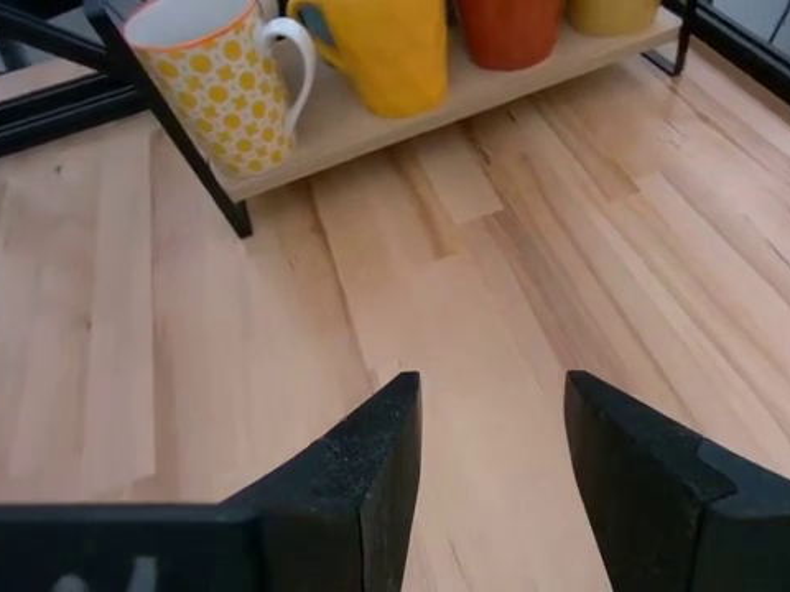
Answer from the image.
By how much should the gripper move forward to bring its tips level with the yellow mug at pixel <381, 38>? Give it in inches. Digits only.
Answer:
11.9
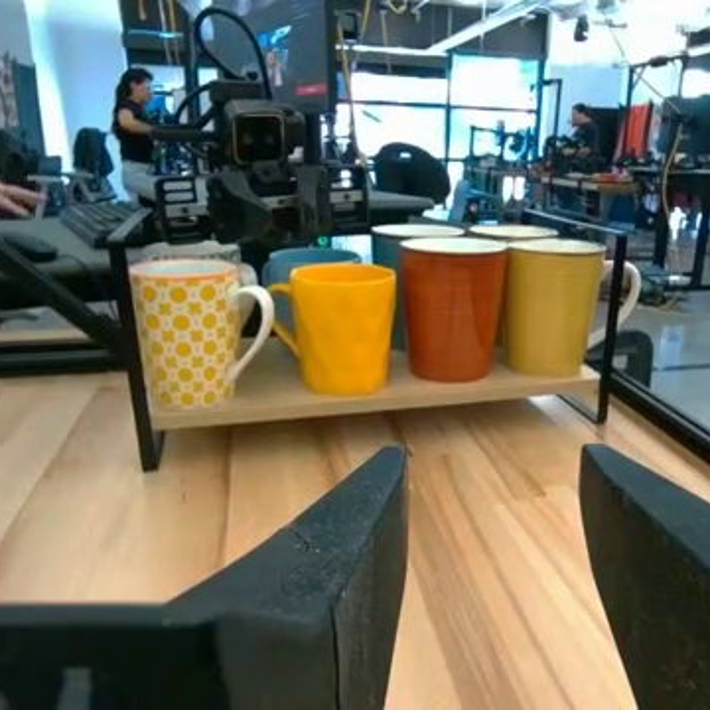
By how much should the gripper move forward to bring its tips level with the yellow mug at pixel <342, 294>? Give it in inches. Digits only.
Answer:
15.4
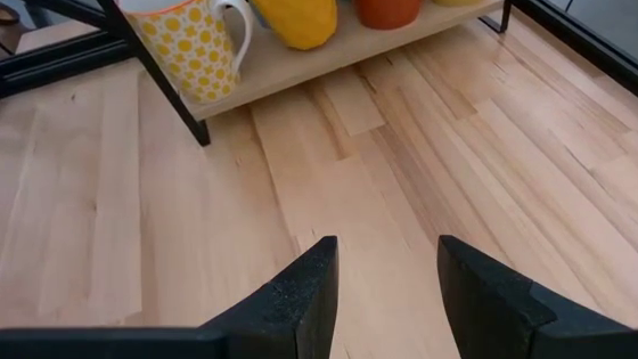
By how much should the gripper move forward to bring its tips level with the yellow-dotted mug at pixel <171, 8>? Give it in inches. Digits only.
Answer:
9.5
